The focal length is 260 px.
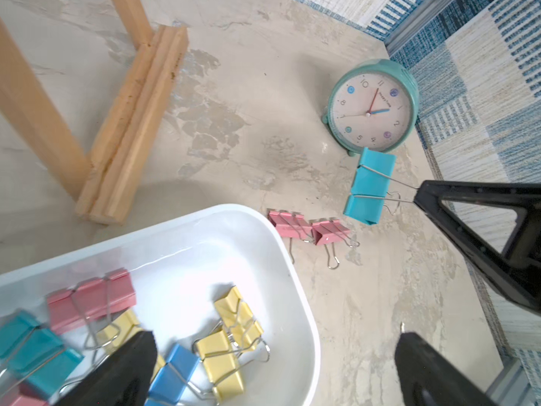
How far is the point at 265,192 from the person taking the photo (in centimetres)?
30.8

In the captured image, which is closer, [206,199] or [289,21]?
[206,199]

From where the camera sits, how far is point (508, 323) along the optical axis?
495 millimetres

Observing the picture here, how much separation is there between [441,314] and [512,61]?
46.6cm

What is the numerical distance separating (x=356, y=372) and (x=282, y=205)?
8.02 inches

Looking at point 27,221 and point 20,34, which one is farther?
point 20,34

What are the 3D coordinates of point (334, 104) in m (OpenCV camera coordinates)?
(0.095, -0.136, 0.372)

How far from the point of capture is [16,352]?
0.164 metres

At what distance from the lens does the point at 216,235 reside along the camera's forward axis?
0.255 meters

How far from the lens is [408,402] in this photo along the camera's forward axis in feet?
0.287

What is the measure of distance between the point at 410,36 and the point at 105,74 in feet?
2.219

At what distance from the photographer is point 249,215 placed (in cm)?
22.0

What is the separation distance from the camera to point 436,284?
42.6 cm

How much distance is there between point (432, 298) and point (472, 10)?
0.552 m

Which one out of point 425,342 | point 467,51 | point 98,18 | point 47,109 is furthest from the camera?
point 467,51

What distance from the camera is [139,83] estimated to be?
0.214 m

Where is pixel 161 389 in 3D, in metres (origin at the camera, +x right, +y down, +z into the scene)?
(-0.080, 0.128, 0.193)

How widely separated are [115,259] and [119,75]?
180 millimetres

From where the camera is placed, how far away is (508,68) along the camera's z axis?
47.4cm

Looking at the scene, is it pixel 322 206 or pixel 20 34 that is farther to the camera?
pixel 322 206

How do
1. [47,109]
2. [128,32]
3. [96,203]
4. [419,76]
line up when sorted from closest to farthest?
1. [47,109]
2. [96,203]
3. [128,32]
4. [419,76]

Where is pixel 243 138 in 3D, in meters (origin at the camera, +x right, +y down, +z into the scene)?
(-0.034, -0.074, 0.315)

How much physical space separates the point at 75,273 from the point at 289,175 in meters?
0.236
